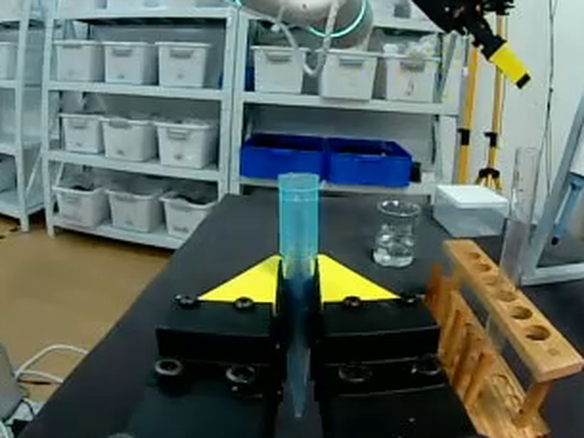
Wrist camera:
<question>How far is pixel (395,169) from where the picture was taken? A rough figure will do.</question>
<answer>approx. 1.9 m</answer>
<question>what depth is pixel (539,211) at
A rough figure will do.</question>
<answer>approx. 2.5 m</answer>
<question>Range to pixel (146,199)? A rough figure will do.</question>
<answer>approx. 2.2 m</answer>
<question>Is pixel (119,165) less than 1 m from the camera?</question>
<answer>no</answer>
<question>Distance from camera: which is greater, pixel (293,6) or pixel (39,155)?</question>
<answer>pixel (39,155)</answer>
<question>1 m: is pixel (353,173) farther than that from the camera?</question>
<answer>yes</answer>
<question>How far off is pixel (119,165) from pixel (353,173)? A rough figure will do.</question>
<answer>approx. 1.2 m</answer>
